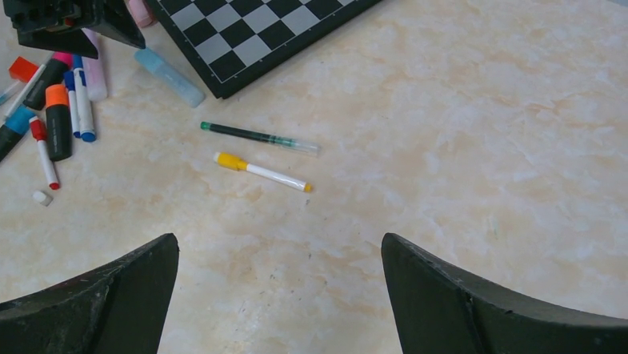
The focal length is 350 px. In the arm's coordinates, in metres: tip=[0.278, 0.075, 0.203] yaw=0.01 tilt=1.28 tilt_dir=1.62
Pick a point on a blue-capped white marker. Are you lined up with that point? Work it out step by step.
Blue-capped white marker: at (87, 131)
Going straight down, the gripper lands at: (307, 298)
Offset right in the picture: about -0.260 m
Offset up in the picture: about 0.196 m
Picture right, in the arm's axes = (cos(yaw), sin(yaw)) = (cos(0.01), sin(0.01)) = (1.000, 0.010)
Picture up, in the arm's axes = (-sin(yaw), cos(yaw)) = (-0.010, 1.000)
Move = offset right * picture right + offset up * picture up = -0.260 * (1.000, 0.010) + 0.196 * (-0.010, 1.000) = (-0.262, 0.193) m
New position = tip + move = (0.278, 0.075) + (-0.262, 0.193) = (0.016, 0.268) m
Length of the move = sqrt((-0.262)^2 + 0.193^2) = 0.325 m
Lined up (within 0.02 m)? 0.325 >= 0.02, so no
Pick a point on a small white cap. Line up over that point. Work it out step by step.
Small white cap: at (40, 196)
Going straight down, the gripper lands at: (307, 298)
Offset right in the picture: about -0.306 m
Offset up in the picture: about 0.116 m
Picture right, in the arm's axes = (cos(yaw), sin(yaw)) = (cos(0.01), sin(0.01)) = (1.000, 0.010)
Picture up, in the arm's axes = (-sin(yaw), cos(yaw)) = (-0.010, 1.000)
Move = offset right * picture right + offset up * picture up = -0.306 * (1.000, 0.010) + 0.116 * (-0.010, 1.000) = (-0.307, 0.113) m
New position = tip + move = (0.278, 0.075) + (-0.307, 0.113) = (-0.029, 0.188) m
Length of the move = sqrt((-0.307)^2 + 0.113^2) = 0.327 m
Lined up already (within 0.02 m)? 0.327 >= 0.02, so no
